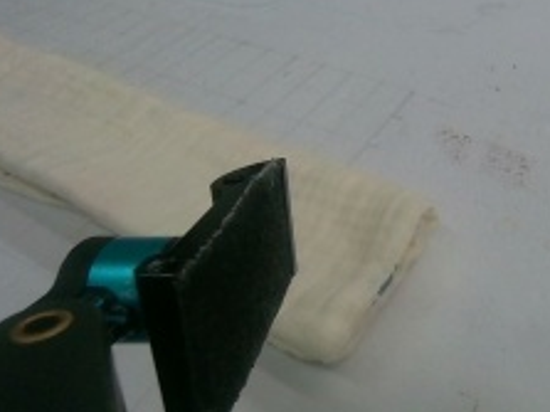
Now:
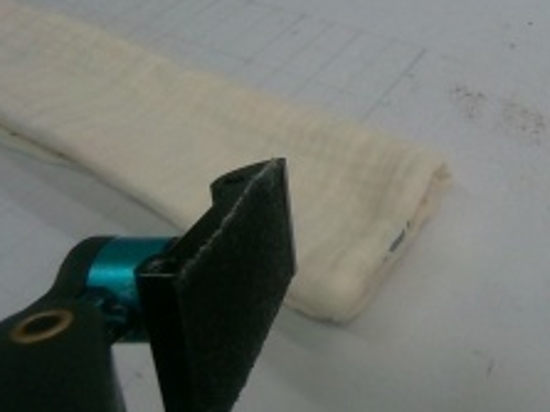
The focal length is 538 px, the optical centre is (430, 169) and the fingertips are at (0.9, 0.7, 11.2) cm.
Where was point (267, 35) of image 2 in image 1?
[260, 76]
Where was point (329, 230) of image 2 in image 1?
[319, 273]
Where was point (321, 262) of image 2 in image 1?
[312, 305]
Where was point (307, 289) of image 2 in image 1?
[296, 331]
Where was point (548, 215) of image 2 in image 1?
[532, 257]
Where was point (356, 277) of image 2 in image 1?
[345, 319]
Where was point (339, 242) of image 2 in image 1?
[329, 284]
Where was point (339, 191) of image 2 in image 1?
[329, 233]
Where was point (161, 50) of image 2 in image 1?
[155, 91]
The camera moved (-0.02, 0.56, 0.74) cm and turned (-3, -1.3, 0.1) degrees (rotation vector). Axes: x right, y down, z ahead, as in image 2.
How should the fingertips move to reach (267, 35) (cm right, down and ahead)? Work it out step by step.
Same point in image 1: (260, 76)
Lens distortion: small
Corrected for the turn = (260, 76) rotated by (3, 1.3, -0.1) degrees = (271, 48)
Parallax in y = 48 - 35 = 13 px
Pixels from centre = 48 - 169 = -121 px
Depth = (focal length * move down - pixels from centre * move ahead) / parallax = (538 * 0.56 - (-121) * 0.74) / 13 = (301.28 - (-89.54)) / 13 = 390.82 / 13 = 30.1 cm
Right of the camera = (x - centre x) * depth / focal length = (267 - 430) * 30.1 / 538 = -9.1 cm
Down from the camera = (y - centre y) * depth / focal length = (35 - 169) * 30.1 / 538 = -7.5 cm
Offset = (right, down, depth) - fingertips = (-9.1, -7.5, 30.1) - (0.9, 0.7, 11.2) = (-10.0, -8.2, 18.9) cm
Would the fingertips close on that exact spot? no
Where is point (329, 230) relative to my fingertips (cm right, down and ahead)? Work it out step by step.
Same point in image 1: (319, 273)
Lens distortion: small
Corrected for the turn = (319, 273) rotated by (3, 1.3, -0.1) degrees = (333, 244)
Parallax in y = 244 - 230 = 14 px
Pixels from centre = 244 - 169 = 75 px
Depth = (focal length * move down - pixels from centre * move ahead) / parallax = (538 * 0.56 - 75 * 0.74) / 14 = (301.28 - 55.5) / 14 = 245.78 / 14 = 17.6 cm
Right of the camera = (x - centre x) * depth / focal length = (329 - 430) * 17.6 / 538 = -3.3 cm
Down from the camera = (y - centre y) * depth / focal length = (230 - 169) * 17.6 / 538 = 2.0 cm
Offset = (right, down, depth) - fingertips = (-3.3, 2.0, 17.6) - (0.9, 0.7, 11.2) = (-4.2, 1.3, 6.4) cm
Would the fingertips close on that exact spot? no
